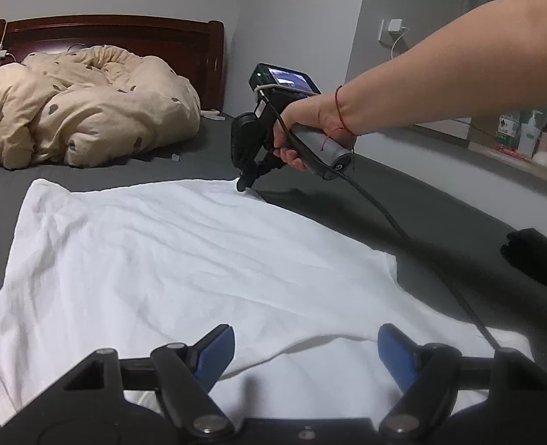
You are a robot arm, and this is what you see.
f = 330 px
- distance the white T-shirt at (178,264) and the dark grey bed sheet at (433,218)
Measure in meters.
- about 0.454 m
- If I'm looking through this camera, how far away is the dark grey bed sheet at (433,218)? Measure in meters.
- about 0.538 m
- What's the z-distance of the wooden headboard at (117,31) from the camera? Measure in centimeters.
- about 145.3 cm
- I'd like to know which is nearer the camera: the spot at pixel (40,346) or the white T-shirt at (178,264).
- the spot at pixel (40,346)
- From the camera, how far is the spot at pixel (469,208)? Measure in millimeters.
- about 632 mm
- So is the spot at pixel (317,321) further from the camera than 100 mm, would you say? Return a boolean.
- true
